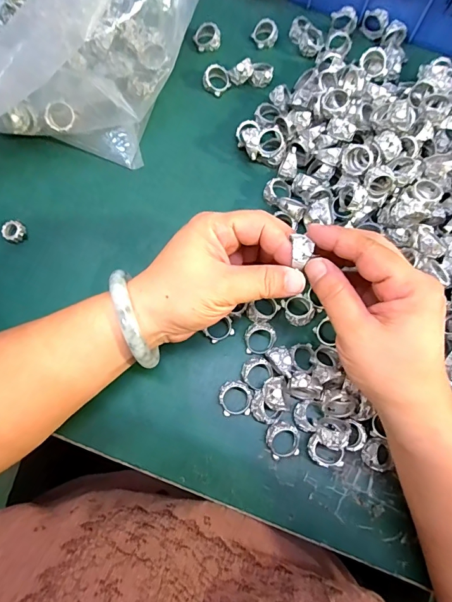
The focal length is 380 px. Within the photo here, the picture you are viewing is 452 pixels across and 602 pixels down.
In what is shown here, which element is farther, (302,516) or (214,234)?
(302,516)

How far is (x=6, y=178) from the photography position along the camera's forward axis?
33.3 centimetres

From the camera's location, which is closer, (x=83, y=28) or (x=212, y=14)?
(x=83, y=28)

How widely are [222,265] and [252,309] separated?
79 millimetres

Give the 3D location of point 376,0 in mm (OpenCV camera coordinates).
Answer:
(146, -292, 368)

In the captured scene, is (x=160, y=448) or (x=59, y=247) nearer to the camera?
(x=160, y=448)

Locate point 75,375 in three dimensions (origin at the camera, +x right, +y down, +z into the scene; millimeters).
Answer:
(-92, 46, 232)

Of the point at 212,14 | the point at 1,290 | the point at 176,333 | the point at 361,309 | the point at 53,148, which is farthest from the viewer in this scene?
the point at 212,14

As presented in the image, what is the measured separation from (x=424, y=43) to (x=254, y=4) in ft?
0.591

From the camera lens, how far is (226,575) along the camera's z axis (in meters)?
0.207

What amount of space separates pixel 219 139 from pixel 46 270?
0.639 ft

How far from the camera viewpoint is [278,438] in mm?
283

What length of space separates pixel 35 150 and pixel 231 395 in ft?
0.913

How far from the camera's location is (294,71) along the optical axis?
378mm

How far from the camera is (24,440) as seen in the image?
24.4 centimetres

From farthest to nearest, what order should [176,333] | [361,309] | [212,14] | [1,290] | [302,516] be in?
1. [212,14]
2. [1,290]
3. [302,516]
4. [176,333]
5. [361,309]

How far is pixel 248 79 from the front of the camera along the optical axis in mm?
362

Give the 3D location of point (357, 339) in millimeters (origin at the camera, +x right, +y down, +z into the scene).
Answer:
(73, 21, 211)

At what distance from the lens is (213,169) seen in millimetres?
346

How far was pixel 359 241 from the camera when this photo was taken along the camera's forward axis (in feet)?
0.727

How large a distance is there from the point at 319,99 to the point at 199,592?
35.6 centimetres

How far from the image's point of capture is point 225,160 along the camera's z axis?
348 mm

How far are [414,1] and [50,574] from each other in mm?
510
